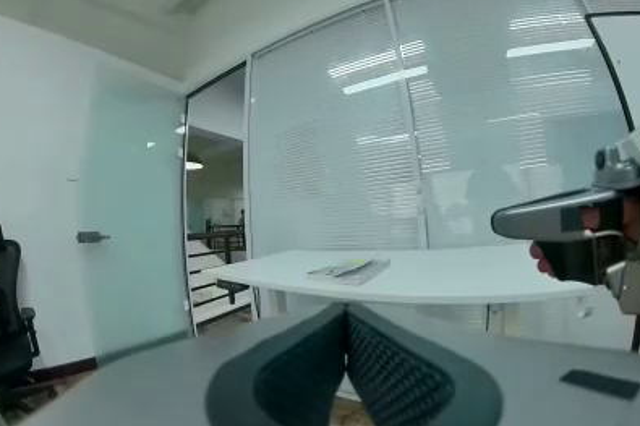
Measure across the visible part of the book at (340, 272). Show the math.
Actual size ≈ 24.0 cm
Edges: (308, 274), (384, 270)
Apparent size = sqrt((384 - 308)^2 + (274 - 270)^2) = 76 px
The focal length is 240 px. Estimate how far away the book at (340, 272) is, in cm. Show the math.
Distance from the camera = focal length * actual size / apparent size = 240 * 24.0 / 76 = 75.8 cm
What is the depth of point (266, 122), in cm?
156.9
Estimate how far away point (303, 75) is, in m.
1.47
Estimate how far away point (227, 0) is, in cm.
195.1
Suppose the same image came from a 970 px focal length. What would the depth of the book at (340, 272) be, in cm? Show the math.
Distance from the camera = focal length * actual size / apparent size = 970 * 24.0 / 76 = 306.3 cm
